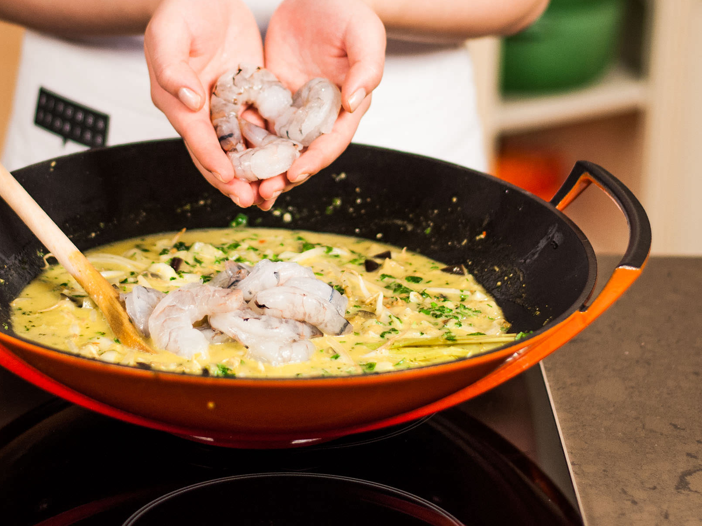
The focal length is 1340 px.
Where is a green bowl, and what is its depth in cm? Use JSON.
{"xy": [567, 34], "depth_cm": 141.9}
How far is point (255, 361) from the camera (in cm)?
70.2
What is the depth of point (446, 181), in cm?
83.0
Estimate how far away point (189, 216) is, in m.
0.89
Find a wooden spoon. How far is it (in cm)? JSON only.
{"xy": [31, 215], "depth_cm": 73.8}
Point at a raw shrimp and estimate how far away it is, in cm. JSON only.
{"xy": [267, 335], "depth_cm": 70.6}
